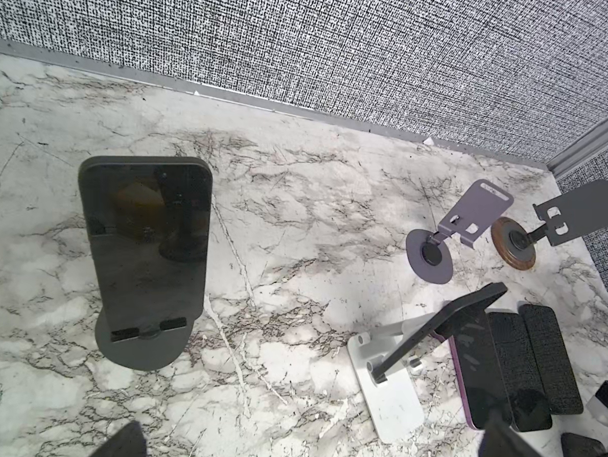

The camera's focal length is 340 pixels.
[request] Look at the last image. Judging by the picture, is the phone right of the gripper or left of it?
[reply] Left
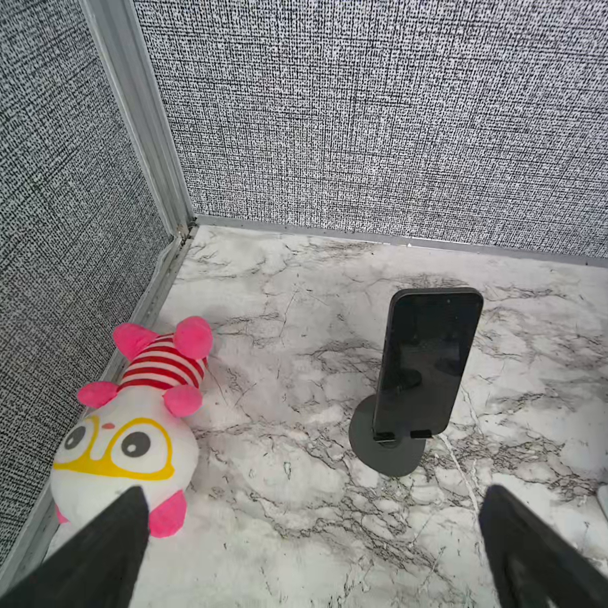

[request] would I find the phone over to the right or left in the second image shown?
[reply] Right
